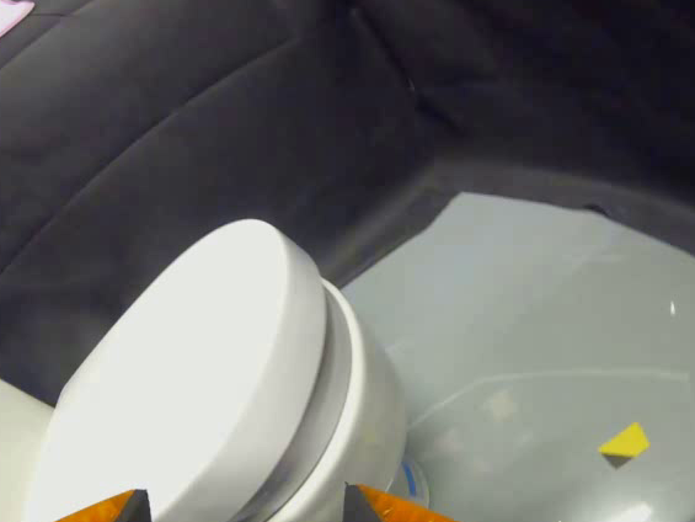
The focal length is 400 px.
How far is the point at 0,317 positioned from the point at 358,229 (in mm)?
1005

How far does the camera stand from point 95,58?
0.599 metres

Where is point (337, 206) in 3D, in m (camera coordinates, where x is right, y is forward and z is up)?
(-0.021, 1.042, 0.166)

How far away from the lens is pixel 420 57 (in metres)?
0.904

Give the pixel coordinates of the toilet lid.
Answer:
[201,363]

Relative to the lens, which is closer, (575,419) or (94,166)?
(575,419)

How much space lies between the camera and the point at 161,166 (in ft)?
2.570

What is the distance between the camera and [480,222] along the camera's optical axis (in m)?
1.042

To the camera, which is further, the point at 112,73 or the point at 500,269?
the point at 500,269

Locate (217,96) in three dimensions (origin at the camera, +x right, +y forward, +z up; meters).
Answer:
(-0.256, 0.773, 0.428)

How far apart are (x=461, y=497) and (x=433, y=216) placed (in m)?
0.882

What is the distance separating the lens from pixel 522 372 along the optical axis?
64.1 cm

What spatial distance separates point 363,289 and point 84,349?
0.790 m

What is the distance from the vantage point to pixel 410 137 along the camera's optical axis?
3.463 feet

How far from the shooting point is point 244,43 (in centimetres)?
74.3

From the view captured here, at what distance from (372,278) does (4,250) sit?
955mm

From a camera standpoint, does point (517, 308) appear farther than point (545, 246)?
No

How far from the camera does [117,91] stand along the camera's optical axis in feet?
2.168
